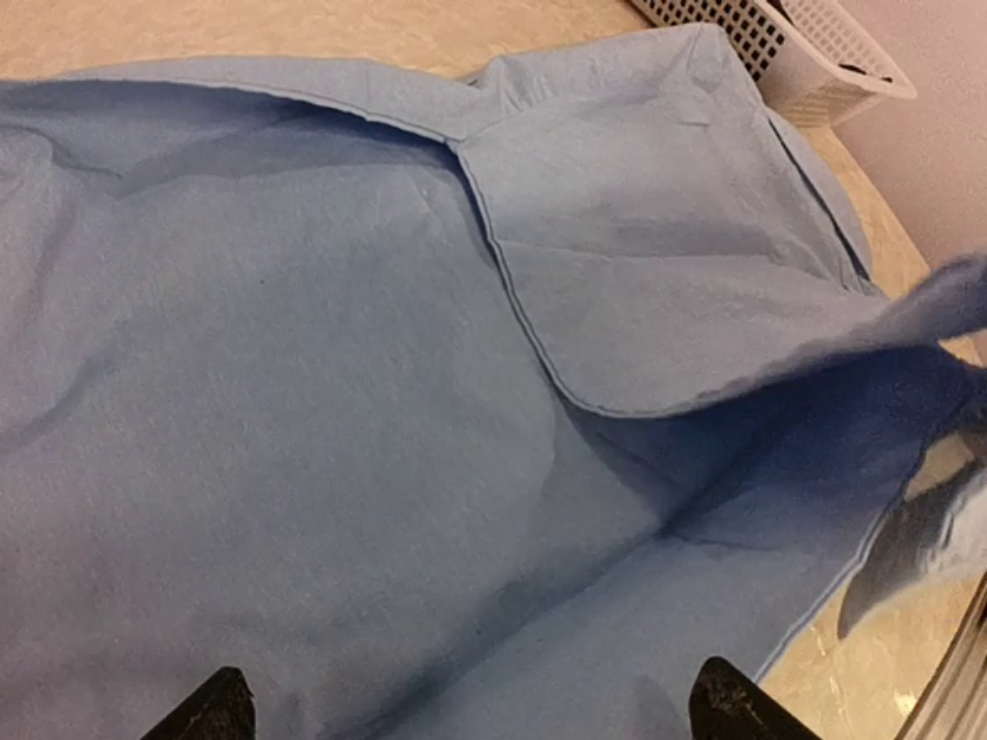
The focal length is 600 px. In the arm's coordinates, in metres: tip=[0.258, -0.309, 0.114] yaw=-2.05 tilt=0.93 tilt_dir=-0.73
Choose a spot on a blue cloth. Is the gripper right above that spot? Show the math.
Blue cloth: pixel (453, 407)
Where the gripper would land: (373, 680)
Error right in the picture: about 0.028 m
Error up in the picture: about 0.104 m
Picture right, in the arm's axes = (cos(yaw), sin(yaw)) = (cos(-2.05), sin(-2.05)) = (-0.461, -0.887)
Picture up, in the arm's axes = (-sin(yaw), cos(yaw)) = (0.887, -0.461)
Move = error right * picture right + error up * picture up = 0.028 * (-0.461, -0.887) + 0.104 * (0.887, -0.461) = (0.079, -0.073) m
Goal = tip + move = (0.258, -0.309) + (0.079, -0.073) = (0.337, -0.382) m
Length of the move = sqrt(0.079^2 + (-0.073)^2) = 0.108 m
Lined up (within 0.02 m)? 0.108 >= 0.02, so no
